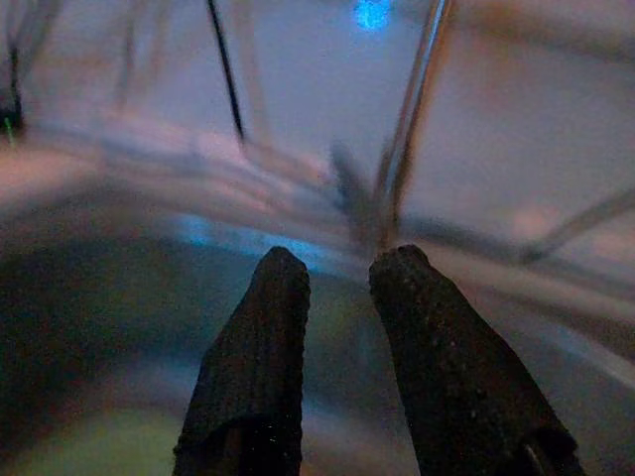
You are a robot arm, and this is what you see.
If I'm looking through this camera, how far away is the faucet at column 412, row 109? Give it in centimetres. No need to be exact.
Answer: 31 cm
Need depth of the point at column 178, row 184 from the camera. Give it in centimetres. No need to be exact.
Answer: 36 cm
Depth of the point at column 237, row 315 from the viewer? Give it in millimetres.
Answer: 74 mm
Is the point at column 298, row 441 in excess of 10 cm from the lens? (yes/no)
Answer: no
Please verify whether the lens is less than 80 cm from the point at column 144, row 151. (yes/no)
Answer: yes
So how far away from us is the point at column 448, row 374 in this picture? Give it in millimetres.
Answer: 64 mm
